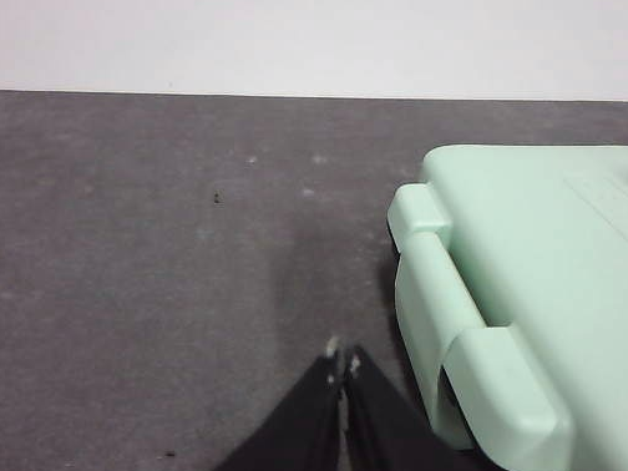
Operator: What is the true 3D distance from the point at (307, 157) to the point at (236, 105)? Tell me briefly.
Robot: Approximately 0.171m.
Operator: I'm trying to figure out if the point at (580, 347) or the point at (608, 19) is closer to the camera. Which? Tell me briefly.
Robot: The point at (580, 347), it seems.
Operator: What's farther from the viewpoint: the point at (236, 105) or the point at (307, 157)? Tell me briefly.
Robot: The point at (236, 105) is the farther one.
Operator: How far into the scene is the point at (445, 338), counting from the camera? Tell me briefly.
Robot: Estimated at 0.223m.
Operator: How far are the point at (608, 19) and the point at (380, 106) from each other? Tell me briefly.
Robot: Close to 0.307m.
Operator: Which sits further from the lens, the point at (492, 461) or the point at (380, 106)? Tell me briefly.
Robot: Looks like the point at (380, 106).
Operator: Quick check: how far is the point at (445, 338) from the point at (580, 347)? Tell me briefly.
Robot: Looks like 0.051m.
